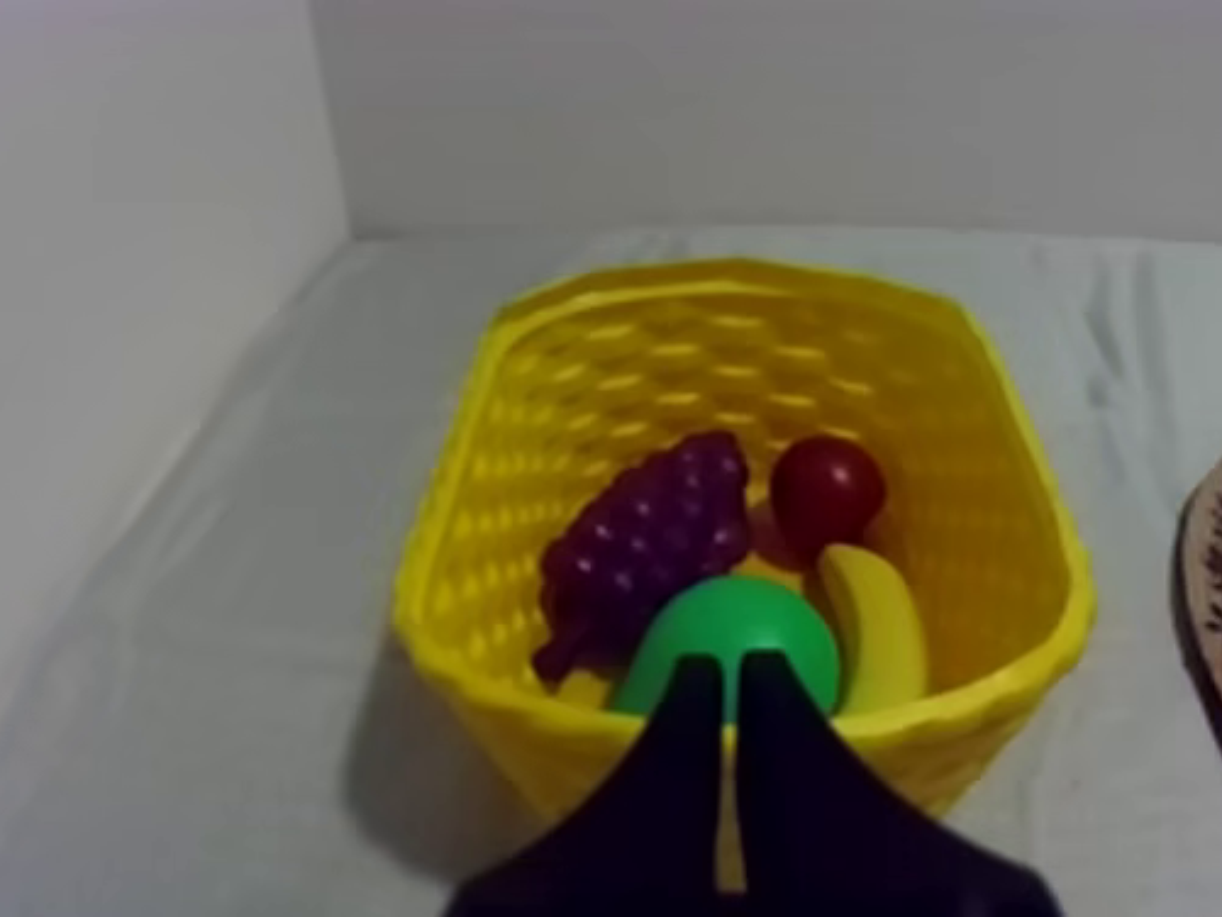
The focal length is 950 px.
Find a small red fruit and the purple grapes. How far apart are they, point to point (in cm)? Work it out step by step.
Small red fruit: at (828, 488), depth: about 38.5 cm
Purple grapes: at (652, 542), depth: about 34.8 cm
Gap across the image: about 7.2 cm
Depth gap = 38.5 - 34.8 = 3.7 cm
Straight-line distance = sqrt(gap across the image^2 + depth gap^2) = sqrt(7.2^2 + 3.7^2) = 8.1 cm
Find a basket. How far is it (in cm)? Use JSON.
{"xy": [989, 723], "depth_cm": 21.8}
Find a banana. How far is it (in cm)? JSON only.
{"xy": [876, 632], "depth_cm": 32.7}
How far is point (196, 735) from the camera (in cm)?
34.3
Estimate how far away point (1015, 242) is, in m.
0.650
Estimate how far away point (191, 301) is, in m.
0.518
